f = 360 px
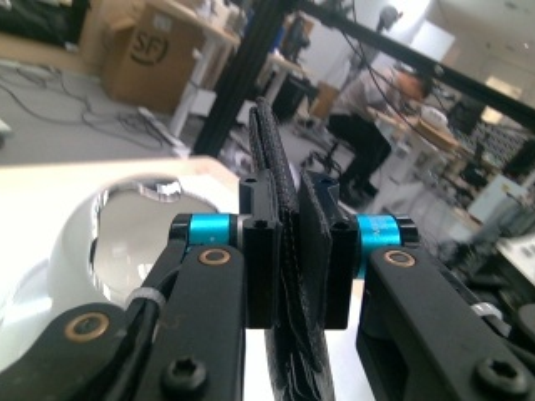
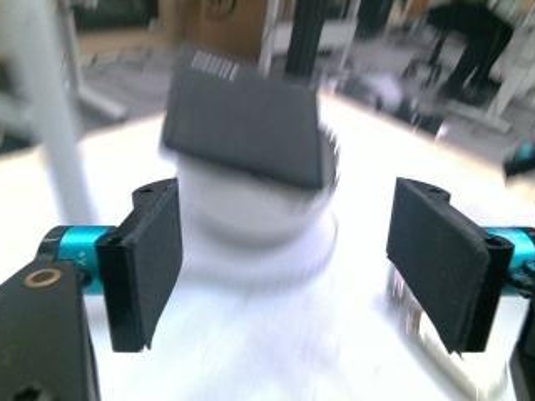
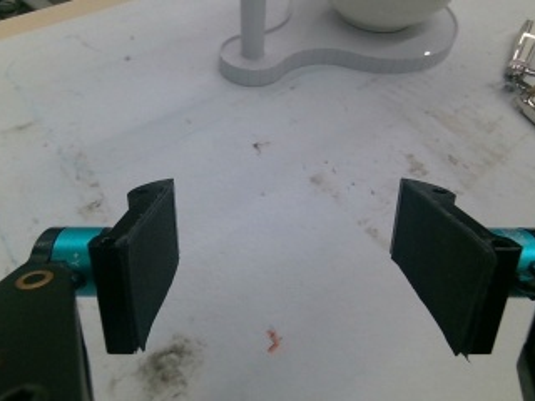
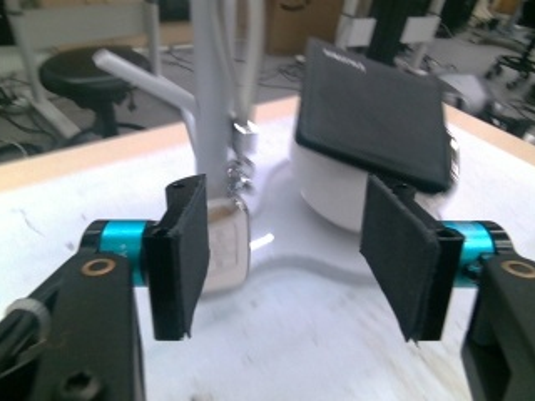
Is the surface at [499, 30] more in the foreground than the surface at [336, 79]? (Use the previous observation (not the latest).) no
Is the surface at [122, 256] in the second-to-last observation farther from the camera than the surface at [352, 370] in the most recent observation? no
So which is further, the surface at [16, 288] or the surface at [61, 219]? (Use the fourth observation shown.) surface at [61, 219]
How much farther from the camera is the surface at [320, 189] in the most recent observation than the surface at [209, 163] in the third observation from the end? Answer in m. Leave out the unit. 0.05
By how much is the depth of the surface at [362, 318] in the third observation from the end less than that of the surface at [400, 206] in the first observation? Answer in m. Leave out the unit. 2.63
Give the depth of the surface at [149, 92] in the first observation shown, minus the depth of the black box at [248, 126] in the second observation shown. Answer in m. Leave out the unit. 2.14
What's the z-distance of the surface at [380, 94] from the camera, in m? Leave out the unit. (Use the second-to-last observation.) 0.31
